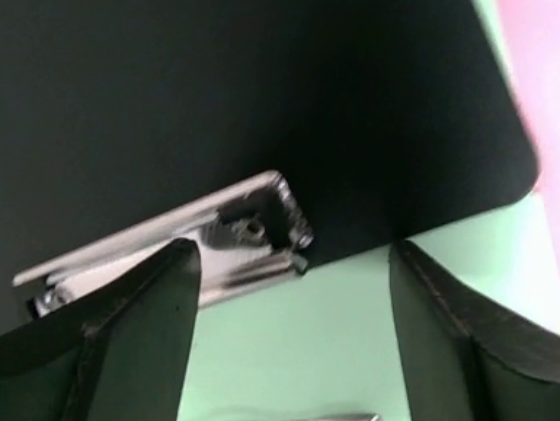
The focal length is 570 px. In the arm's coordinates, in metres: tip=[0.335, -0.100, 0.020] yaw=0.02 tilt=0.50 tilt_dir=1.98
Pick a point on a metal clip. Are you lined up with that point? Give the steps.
Metal clip: pixel (250, 230)
Spot straight below the gripper: (295, 245)
Error right in the image ≈ -0.012 m
Error up in the image ≈ 0.004 m
Image right, in the arm's axes = (cos(yaw), sin(yaw)) = (cos(0.02), sin(0.02)) = (1.000, 0.020)
Image up, in the arm's axes = (-sin(yaw), cos(yaw)) = (-0.020, 1.000)
Move = error right * image right + error up * image up = -0.012 * (1.000, 0.020) + 0.004 * (-0.020, 1.000) = (-0.012, 0.004) m
New position = tip + move = (0.335, -0.100) + (-0.012, 0.004) = (0.323, -0.096) m
Length of the move = sqrt((-0.012)^2 + 0.004^2) = 0.013 m
Lined up (within 0.02 m)? 0.013 < 0.02, so yes
